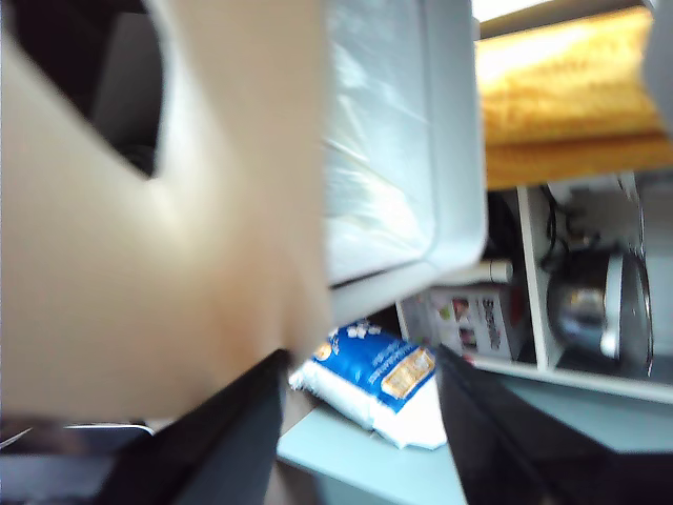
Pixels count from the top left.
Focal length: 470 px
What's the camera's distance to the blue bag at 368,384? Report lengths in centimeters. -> 100.6
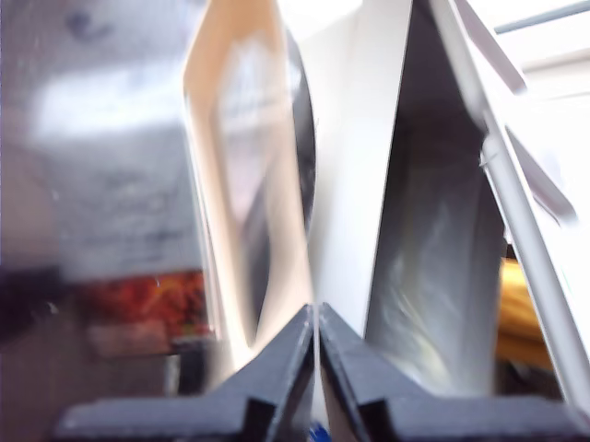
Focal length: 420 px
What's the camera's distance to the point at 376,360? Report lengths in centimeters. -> 9.3
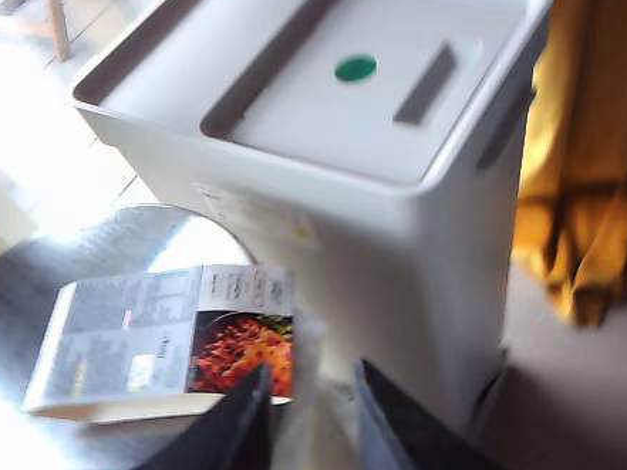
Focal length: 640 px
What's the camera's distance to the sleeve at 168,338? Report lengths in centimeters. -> 38.7
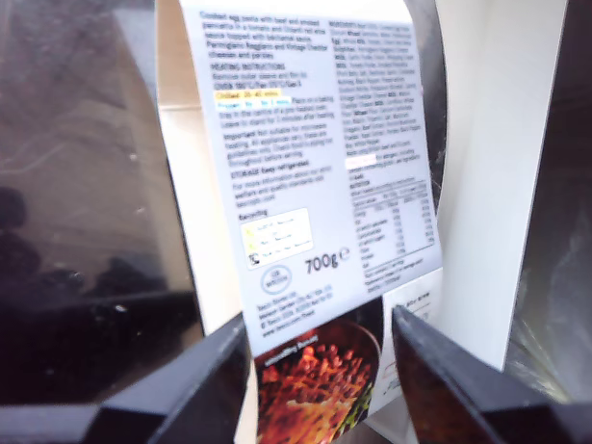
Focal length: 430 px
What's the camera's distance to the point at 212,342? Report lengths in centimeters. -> 10.7
